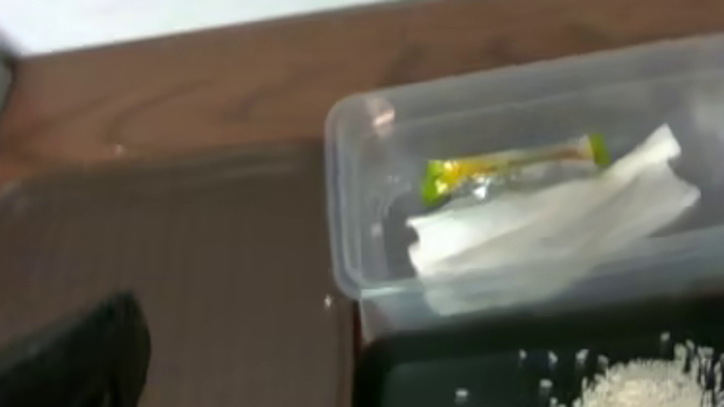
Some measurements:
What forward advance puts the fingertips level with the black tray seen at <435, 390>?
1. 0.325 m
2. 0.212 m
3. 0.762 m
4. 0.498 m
2. 0.212 m

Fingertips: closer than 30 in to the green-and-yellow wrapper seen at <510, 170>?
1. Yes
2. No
1. Yes

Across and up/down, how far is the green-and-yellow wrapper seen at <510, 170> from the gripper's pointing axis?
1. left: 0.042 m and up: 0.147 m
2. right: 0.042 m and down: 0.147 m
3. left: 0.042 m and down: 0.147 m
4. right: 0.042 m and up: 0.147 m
2. right: 0.042 m and down: 0.147 m

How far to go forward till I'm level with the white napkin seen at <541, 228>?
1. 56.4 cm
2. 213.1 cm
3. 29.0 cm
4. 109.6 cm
3. 29.0 cm

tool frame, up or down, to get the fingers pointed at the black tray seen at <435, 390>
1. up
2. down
2. down

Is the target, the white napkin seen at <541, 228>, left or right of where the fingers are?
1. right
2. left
1. right

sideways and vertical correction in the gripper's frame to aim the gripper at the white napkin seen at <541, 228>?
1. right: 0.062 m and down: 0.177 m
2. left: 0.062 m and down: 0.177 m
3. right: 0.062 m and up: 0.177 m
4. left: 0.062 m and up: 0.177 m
1. right: 0.062 m and down: 0.177 m

